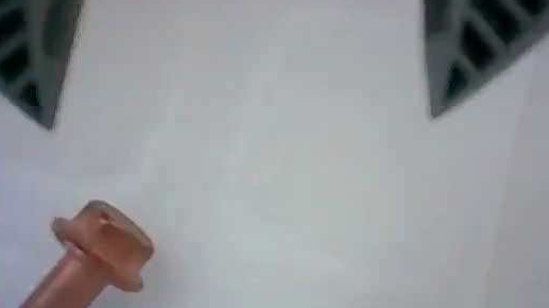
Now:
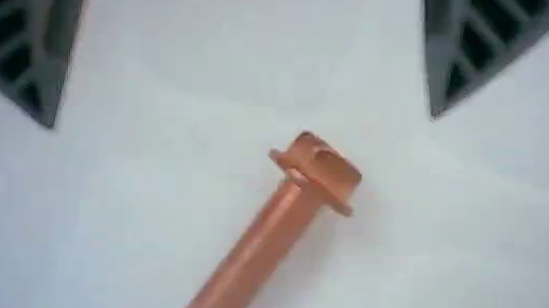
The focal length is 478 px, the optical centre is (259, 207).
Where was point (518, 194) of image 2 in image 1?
out of view
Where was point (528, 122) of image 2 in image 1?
out of view
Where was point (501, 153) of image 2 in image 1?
out of view
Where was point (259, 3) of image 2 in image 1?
out of view
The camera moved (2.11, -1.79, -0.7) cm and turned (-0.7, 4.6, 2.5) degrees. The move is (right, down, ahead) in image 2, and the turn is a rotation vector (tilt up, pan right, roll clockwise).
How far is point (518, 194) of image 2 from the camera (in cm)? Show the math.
Match in image 1: out of view, so can't triangulate
Depth by eye ≈ 23.1 cm
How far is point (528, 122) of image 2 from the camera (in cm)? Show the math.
Match in image 1: out of view, so can't triangulate
Depth by eye ≈ 23.1 cm
